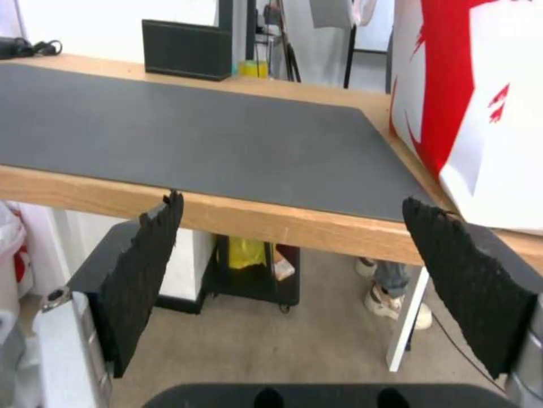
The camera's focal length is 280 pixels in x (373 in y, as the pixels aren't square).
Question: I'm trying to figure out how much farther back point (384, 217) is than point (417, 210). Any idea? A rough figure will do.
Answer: 11 cm.

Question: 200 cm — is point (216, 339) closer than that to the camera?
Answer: Yes.

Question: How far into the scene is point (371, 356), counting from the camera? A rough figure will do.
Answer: 113 cm.

